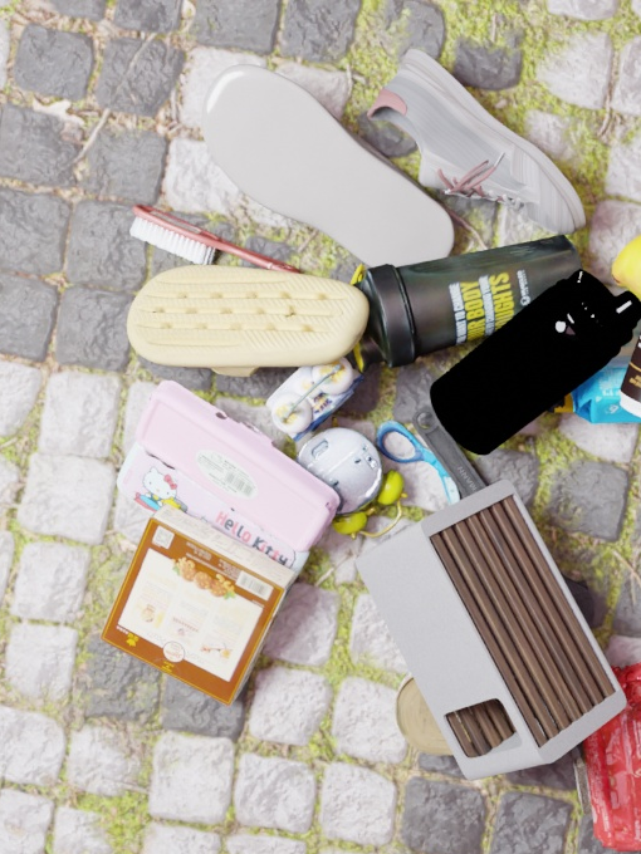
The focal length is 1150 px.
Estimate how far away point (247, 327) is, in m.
1.028
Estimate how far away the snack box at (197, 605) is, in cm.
108.4
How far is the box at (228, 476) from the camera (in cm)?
108.0
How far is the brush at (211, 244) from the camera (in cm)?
111.2
